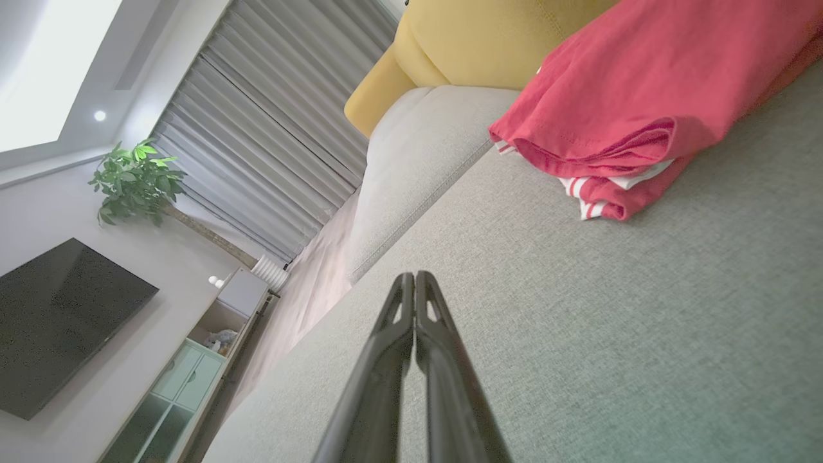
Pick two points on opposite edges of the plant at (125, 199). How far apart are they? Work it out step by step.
True size ~ 69.7 cm
Opposite edges: (109, 224), (153, 158)
Size in the image = sqrt((153 - 109)**2 + (224 - 158)**2) = 79 px
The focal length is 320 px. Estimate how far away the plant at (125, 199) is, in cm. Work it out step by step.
Distance from the camera = focal length * true size / size in the image = 320 * 69.7 / 79 = 282.3 cm
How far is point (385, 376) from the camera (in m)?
0.067
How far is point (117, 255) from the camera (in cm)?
253.6
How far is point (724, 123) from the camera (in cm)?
14.1
